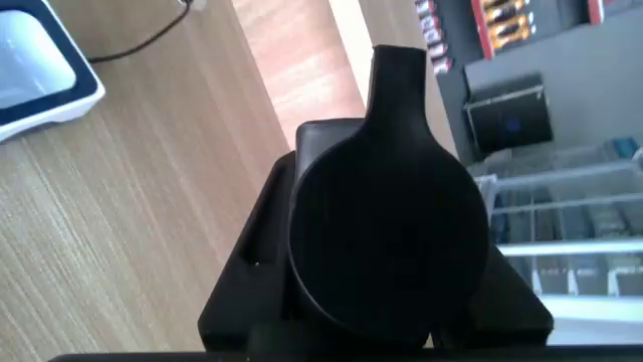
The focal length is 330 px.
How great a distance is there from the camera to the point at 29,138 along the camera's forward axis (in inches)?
11.84

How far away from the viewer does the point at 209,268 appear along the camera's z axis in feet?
1.363

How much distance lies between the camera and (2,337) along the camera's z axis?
26.8cm
